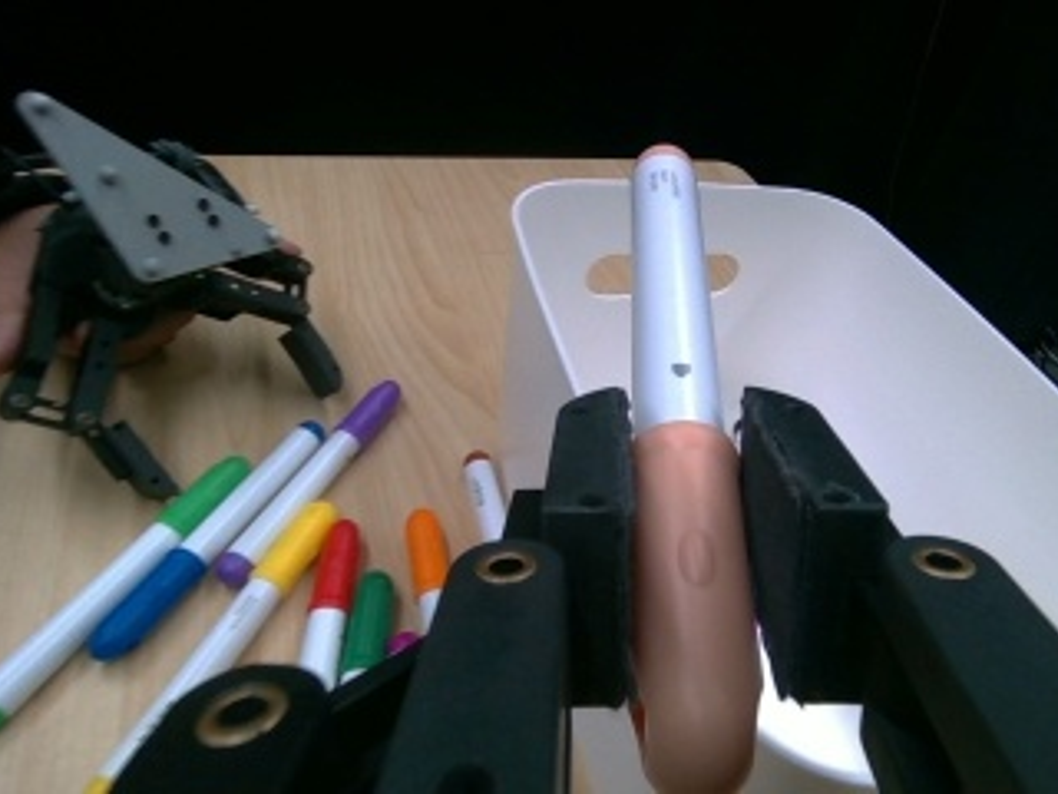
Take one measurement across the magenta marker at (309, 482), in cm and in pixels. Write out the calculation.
Actual size ≈ 12.9 cm
Edges: (222, 580), (397, 386)
Size in the image = √((397 − 222)² + (580 − 386)²) = 261 px
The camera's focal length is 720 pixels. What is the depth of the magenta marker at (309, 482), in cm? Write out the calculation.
Distance from the camera = focal length × actual size / size in the image = 720 × 12.9 / 261 = 35.6 cm
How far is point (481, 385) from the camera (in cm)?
42.3
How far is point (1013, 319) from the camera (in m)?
1.64
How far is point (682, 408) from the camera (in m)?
0.11
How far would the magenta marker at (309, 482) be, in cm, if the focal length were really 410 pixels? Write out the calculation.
Distance from the camera = focal length × actual size / size in the image = 410 × 12.9 / 261 = 20.3 cm
